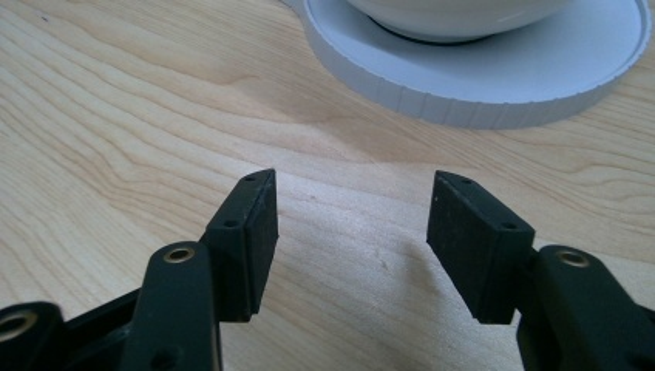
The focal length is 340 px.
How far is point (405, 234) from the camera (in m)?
0.119
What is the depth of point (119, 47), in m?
0.179
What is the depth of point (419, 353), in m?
0.099
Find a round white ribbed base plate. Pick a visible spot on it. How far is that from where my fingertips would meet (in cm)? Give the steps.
Where the fingertips would meet: pixel (353, 204), depth ≈ 11.2 cm
Round white ribbed base plate: pixel (496, 85), depth ≈ 13.6 cm
Ahead = object depth - fingertip depth = 13.6 - 11.2 = 2.4 cm
Right of the fingertips ≈ 6.0 cm
Down from the fingertips ≈ -4.7 cm
Straight-line distance = sqrt(ahead^2 + right^2 + down^2) = sqrt(2.4^2 + 6.0^2 + (-4.7)^2) = 8.0 cm
